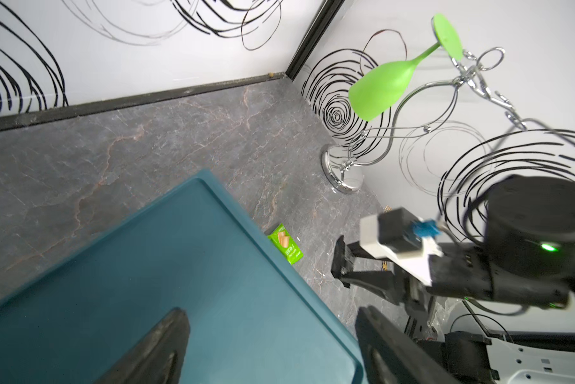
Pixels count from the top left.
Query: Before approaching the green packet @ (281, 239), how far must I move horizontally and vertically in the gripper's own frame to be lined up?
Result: 1.9 centimeters right, 18.1 centimeters down
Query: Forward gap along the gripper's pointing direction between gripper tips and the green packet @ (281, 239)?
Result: ~28.4 centimeters
